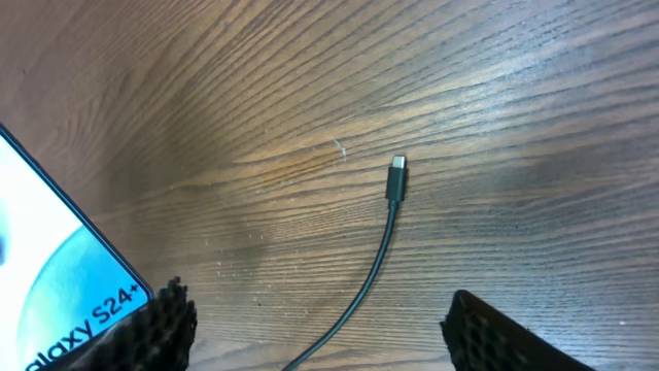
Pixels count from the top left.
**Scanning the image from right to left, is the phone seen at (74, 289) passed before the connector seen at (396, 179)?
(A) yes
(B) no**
B

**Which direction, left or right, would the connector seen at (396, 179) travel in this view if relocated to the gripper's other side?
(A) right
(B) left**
B

